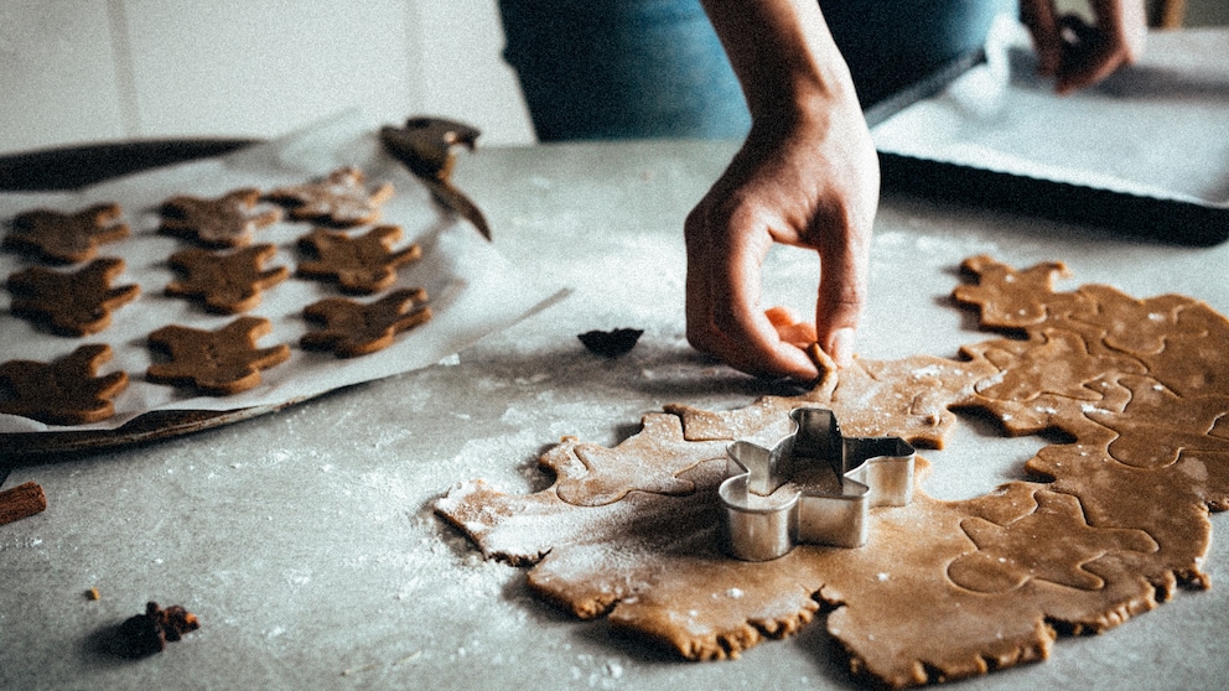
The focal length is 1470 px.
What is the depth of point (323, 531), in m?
0.551
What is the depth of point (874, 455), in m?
0.549
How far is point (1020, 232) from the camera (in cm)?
80.4
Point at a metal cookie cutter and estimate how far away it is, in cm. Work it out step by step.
Pixel: (812, 487)
Edges: (725, 517), (913, 455)
Apparent size = √((913 - 725)² + (517 - 455)²) = 198 px
Physical size ≈ 7.3 cm
Distance from the camera = focal length · physical size / apparent size = 1470 · 7.3 / 198 = 54.2 cm
